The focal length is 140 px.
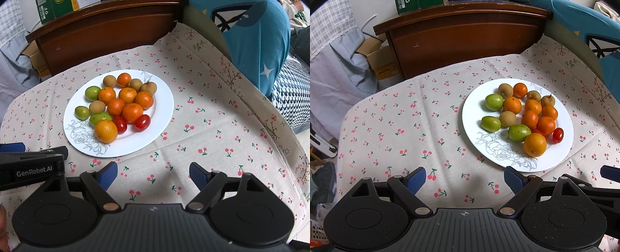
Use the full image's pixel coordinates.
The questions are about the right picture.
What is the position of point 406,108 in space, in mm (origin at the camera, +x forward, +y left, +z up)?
(278, 120, 54)

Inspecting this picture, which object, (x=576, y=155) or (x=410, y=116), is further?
(x=410, y=116)

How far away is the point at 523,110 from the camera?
0.247 metres

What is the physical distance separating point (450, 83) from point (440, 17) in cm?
17.9

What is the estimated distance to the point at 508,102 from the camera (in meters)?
0.230

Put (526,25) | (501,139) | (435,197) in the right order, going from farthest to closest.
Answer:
(526,25) > (501,139) > (435,197)

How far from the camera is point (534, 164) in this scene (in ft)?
0.606

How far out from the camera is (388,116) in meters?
0.270

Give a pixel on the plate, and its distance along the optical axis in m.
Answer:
[471, 116], 0.239 m

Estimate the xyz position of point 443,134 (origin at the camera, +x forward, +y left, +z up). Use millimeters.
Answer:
(237, 35, 0)

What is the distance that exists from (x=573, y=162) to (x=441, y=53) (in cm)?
40.2

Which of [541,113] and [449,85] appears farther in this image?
[449,85]

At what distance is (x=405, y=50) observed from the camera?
0.320m

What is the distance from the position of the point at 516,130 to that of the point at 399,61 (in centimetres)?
35.8

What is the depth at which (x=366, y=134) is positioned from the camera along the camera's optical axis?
249 mm

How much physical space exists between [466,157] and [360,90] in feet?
1.652

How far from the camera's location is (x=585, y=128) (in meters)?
0.222

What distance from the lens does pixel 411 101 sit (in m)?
0.288
